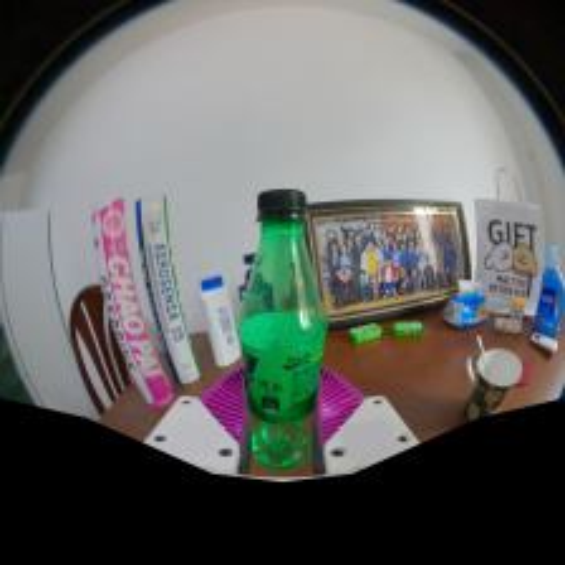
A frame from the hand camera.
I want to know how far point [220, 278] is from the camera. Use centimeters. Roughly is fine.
about 48 centimeters
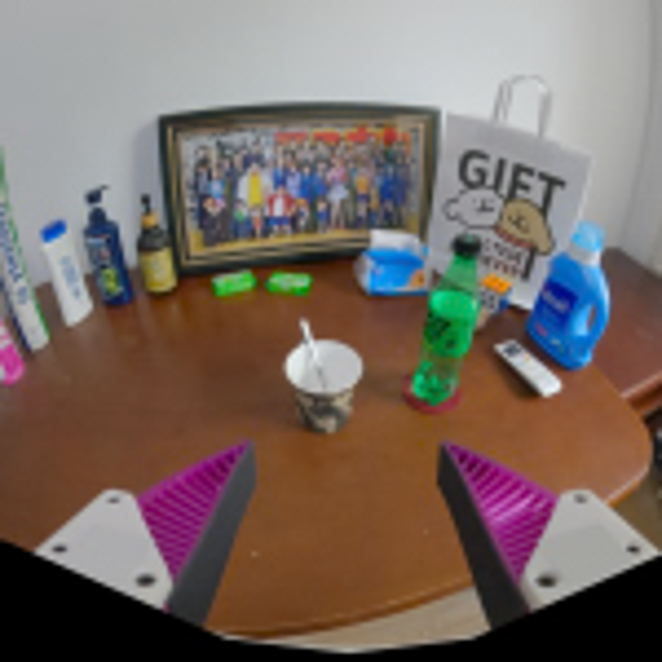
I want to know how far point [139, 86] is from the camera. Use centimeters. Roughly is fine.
about 61 centimeters
